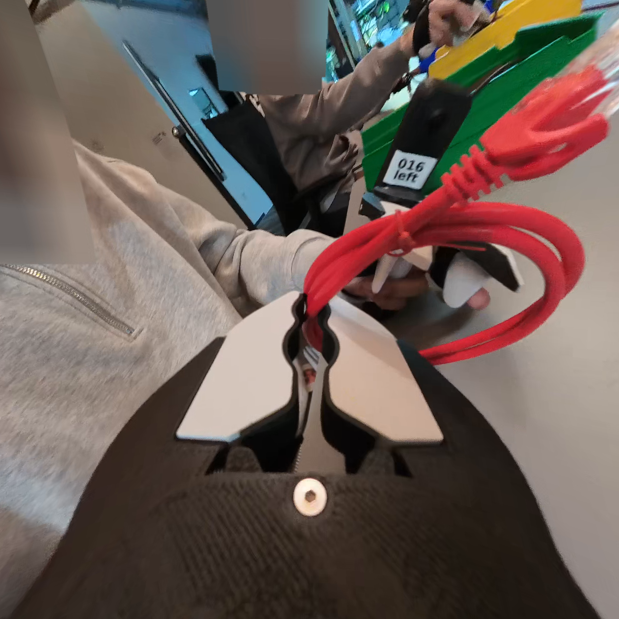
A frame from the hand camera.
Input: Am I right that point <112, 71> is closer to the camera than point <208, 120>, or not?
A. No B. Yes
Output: A
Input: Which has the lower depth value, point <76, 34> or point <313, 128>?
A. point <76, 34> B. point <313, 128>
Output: B
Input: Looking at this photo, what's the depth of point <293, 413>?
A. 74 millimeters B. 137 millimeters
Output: A
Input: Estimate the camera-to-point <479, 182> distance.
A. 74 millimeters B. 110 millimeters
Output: A
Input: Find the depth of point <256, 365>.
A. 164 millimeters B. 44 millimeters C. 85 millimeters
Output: C
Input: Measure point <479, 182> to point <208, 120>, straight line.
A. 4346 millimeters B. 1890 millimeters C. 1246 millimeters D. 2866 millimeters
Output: C
